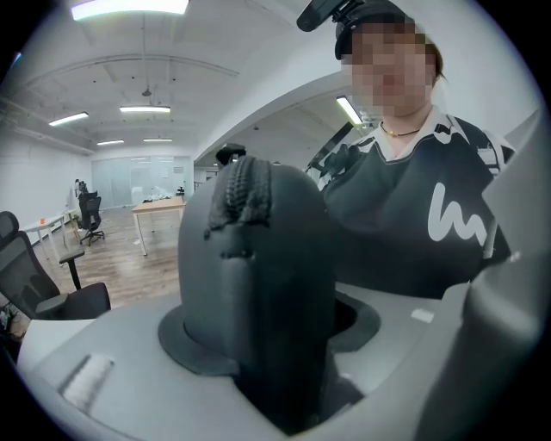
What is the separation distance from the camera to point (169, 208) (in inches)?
65.45
